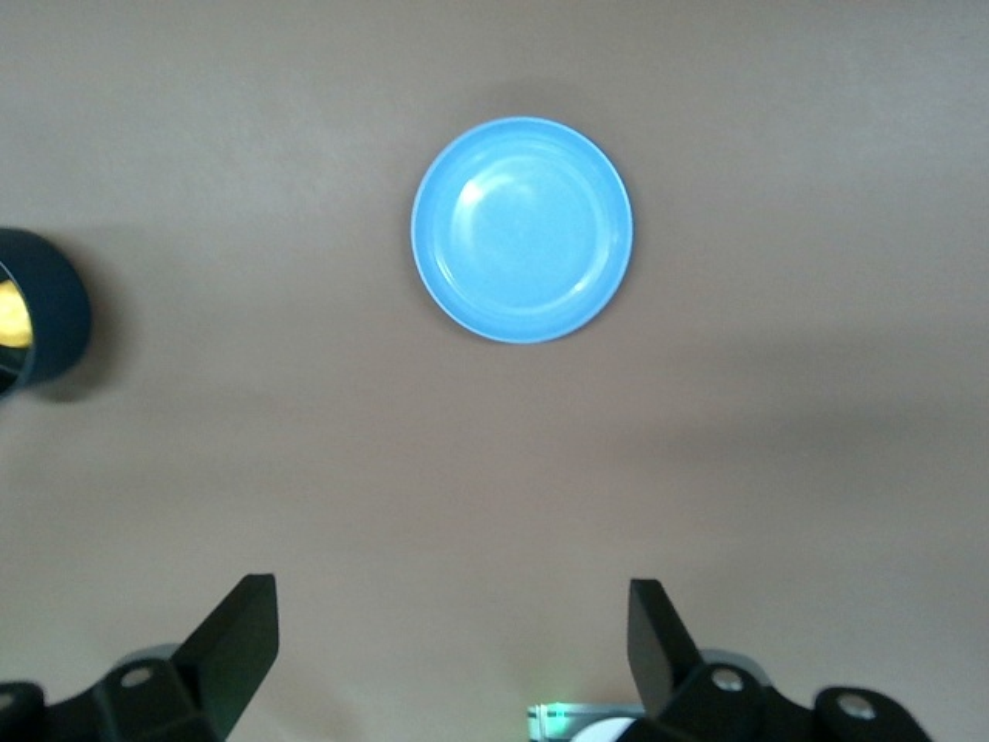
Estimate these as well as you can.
In the gripper's frame of reference, is the plate at pixel [523, 209] up or down from the jaws' axis, and how much (cm)? Roughly is fine. up 16
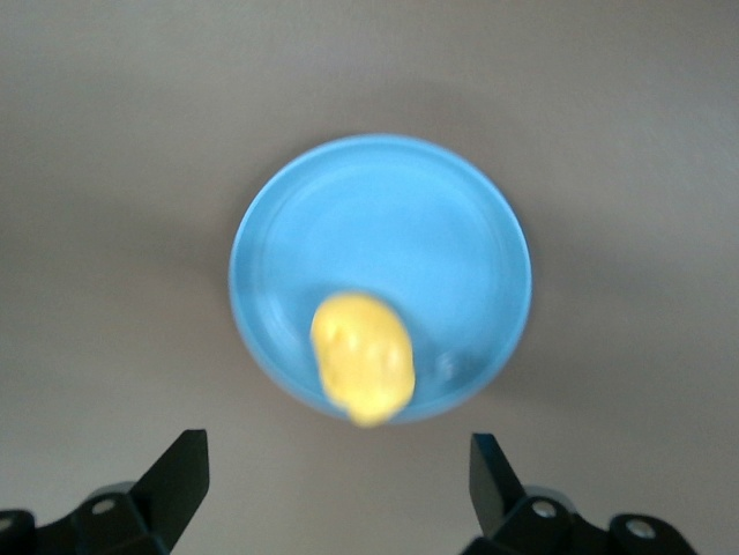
In the gripper's frame of reference, is the plate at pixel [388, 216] up or down from the jaws' axis, and how much (cm)? Roughly is fine. up 8
